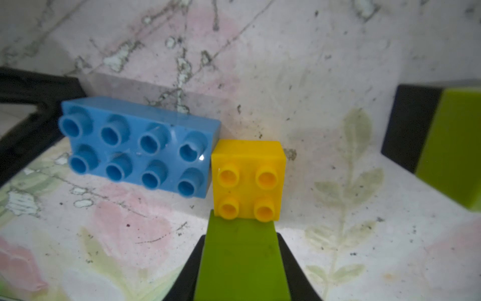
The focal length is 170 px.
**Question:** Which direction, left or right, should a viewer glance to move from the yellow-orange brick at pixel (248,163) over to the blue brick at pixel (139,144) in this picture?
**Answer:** Left.

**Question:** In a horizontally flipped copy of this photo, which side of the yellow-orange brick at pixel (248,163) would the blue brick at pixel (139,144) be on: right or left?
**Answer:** Right.

